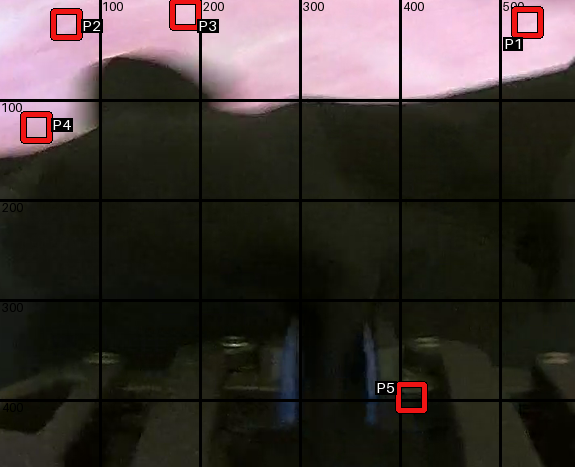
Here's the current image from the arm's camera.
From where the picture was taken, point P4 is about thirteen inches away.
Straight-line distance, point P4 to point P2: four inches.
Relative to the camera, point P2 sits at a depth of sixteen inches.
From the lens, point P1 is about twenty-seven inches away.
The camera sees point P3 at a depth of eighteen inches.
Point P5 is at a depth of four inches.
